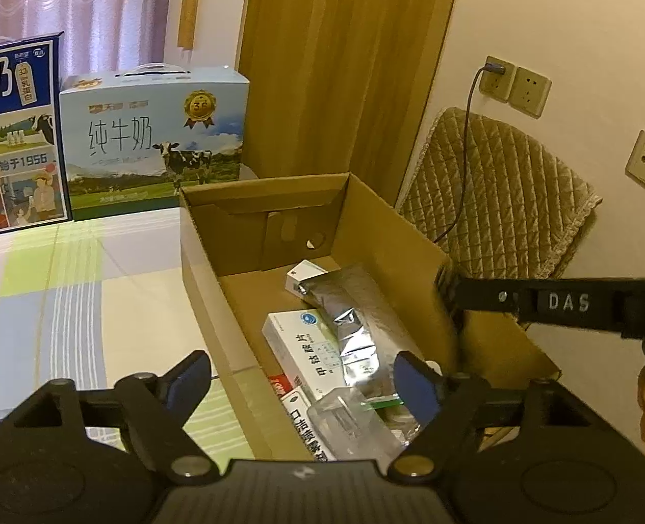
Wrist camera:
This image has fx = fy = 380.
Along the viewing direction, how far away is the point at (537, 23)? About 58.7 cm.
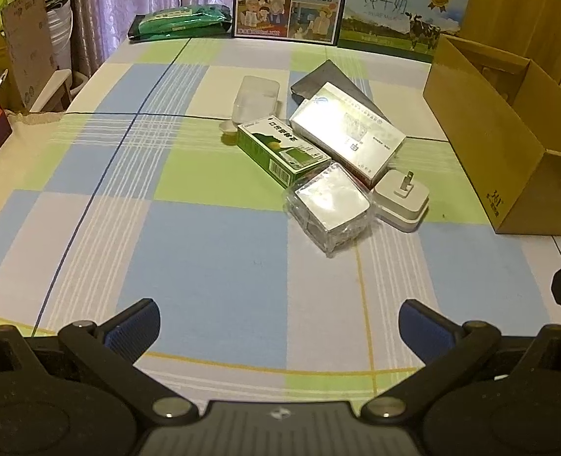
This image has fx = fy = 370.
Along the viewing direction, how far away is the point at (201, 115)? About 50.4 cm.
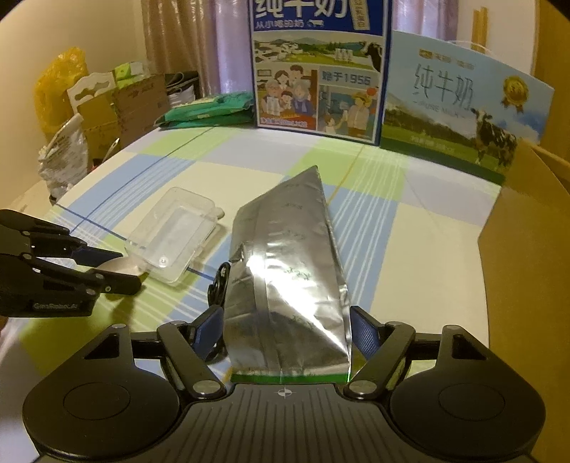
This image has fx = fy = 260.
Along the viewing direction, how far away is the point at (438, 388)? About 5.1 cm.
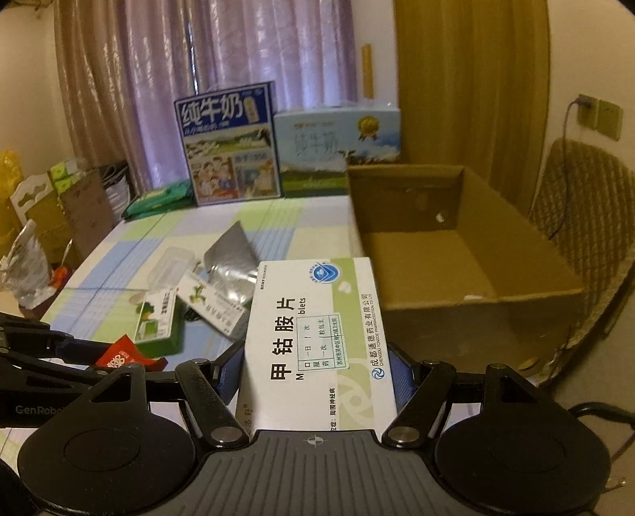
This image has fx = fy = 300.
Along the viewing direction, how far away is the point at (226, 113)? About 59.8 cm.
